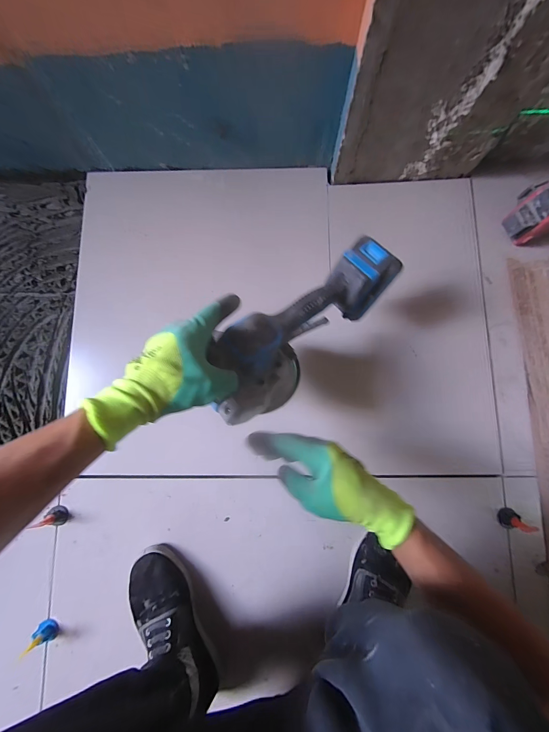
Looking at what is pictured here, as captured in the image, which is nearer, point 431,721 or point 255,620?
point 431,721

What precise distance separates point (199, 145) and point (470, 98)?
0.45m

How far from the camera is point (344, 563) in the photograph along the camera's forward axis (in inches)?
19.64

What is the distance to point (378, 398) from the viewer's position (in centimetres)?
56.7

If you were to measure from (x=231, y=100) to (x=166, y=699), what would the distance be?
2.717 ft

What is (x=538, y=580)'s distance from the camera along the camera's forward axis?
0.48 metres

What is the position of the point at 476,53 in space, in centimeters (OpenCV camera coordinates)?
(25.7, -39.8, 37.2)

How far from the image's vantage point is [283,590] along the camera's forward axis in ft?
1.65

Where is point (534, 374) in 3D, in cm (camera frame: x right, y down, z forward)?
(47.3, 1.6, 53.1)

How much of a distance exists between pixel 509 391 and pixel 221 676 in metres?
0.68

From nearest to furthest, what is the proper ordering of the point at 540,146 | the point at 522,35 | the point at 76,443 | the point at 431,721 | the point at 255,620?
the point at 431,721 → the point at 76,443 → the point at 522,35 → the point at 255,620 → the point at 540,146

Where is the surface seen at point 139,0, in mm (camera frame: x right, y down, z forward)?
(-163, -441, 353)

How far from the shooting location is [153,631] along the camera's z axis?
43.6 centimetres

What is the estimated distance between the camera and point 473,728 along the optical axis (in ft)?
0.43

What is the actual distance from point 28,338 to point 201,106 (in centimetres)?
53.1

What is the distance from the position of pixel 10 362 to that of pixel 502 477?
93.6cm

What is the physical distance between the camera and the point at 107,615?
1.621ft

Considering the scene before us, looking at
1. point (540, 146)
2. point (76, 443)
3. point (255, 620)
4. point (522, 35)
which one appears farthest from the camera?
point (540, 146)

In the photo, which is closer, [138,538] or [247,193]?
[138,538]

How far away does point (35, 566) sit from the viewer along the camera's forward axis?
61.3cm

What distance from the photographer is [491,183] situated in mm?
579

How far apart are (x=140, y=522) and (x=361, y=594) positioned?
1.267 feet

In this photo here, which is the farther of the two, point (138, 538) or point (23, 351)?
point (23, 351)
